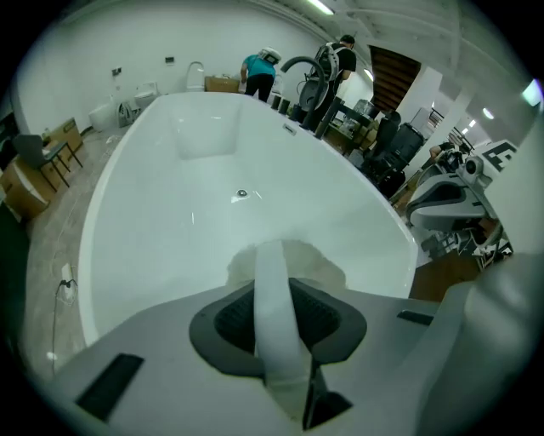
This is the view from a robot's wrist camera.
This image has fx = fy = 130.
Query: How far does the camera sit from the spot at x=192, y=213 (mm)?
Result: 580 mm
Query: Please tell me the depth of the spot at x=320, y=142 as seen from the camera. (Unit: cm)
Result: 44.0 cm
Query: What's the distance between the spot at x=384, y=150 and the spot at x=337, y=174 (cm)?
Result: 169.5 cm
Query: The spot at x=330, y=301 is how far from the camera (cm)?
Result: 6.1 cm
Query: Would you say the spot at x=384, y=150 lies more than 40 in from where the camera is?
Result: yes
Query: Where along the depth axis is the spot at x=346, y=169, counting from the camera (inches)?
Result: 15.3 in
